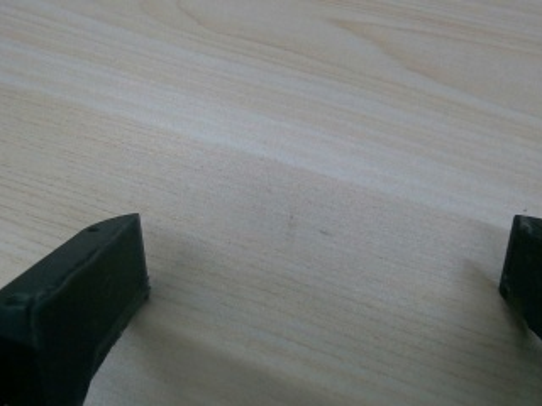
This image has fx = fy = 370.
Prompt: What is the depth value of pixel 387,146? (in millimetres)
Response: roughly 115 mm

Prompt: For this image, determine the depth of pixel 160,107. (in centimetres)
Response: roughly 12.7 cm

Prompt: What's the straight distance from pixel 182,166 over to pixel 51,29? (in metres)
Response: roughly 0.088 m

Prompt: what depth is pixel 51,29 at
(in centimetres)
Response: roughly 14.7 cm

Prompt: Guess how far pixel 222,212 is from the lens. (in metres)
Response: roughly 0.107 m

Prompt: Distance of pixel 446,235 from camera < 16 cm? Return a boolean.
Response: true

